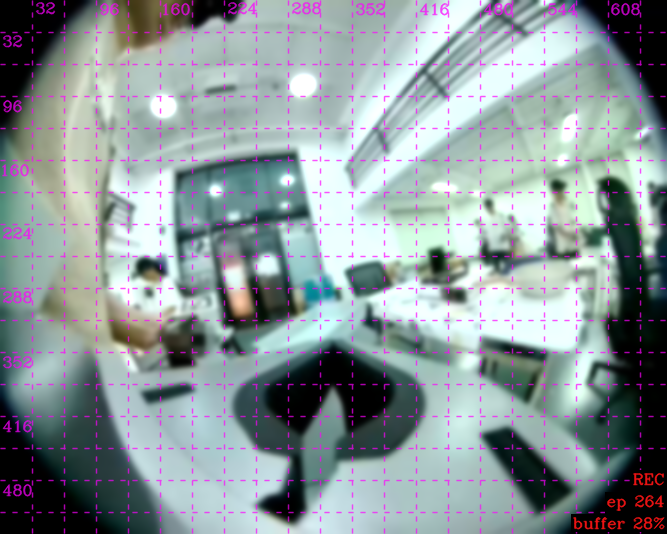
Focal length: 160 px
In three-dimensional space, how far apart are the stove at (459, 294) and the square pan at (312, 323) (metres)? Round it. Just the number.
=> 0.7
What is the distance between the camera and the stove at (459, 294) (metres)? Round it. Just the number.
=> 0.6
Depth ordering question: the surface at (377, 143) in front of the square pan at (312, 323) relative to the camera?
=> Nope
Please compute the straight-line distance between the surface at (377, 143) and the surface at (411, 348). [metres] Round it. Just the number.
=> 3.9
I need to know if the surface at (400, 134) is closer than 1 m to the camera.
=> Nope
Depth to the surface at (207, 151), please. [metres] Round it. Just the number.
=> 3.0
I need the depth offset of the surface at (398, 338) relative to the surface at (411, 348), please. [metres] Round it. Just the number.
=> 0.3
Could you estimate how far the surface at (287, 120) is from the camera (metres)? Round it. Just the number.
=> 3.2
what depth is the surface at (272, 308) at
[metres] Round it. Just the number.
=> 3.7
